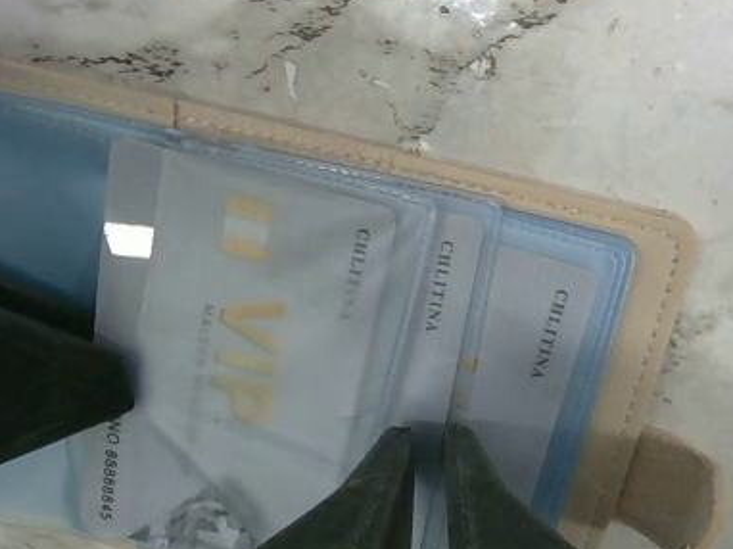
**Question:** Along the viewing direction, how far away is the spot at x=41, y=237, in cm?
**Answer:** 15.8 cm

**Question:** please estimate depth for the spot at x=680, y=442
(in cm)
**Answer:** 14.1 cm

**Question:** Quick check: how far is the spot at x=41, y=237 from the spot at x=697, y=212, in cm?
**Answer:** 12.7 cm

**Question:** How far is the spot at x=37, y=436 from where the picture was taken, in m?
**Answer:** 0.146 m

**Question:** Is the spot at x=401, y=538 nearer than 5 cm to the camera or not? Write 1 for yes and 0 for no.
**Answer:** 0

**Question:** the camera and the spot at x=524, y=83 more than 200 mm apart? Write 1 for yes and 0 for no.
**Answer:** 0

